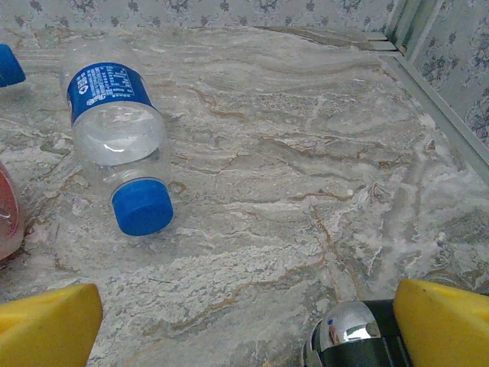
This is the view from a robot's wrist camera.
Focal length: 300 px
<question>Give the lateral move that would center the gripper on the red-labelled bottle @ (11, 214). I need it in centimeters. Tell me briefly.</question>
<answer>13 centimetres left.</answer>
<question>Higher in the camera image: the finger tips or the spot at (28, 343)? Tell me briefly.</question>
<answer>In the camera image, the finger tips appear higher than the spot at (28, 343).</answer>
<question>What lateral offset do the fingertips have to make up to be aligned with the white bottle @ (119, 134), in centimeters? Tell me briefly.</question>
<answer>Estimate: 7 centimetres left.</answer>
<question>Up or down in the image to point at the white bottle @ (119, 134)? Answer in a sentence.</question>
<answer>Go up to aim at the white bottle @ (119, 134).</answer>
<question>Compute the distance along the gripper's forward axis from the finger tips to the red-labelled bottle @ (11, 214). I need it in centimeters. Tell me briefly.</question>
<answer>7 centimetres along the approach axis.</answer>
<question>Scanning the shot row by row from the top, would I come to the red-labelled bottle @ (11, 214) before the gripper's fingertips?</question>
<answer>Yes.</answer>
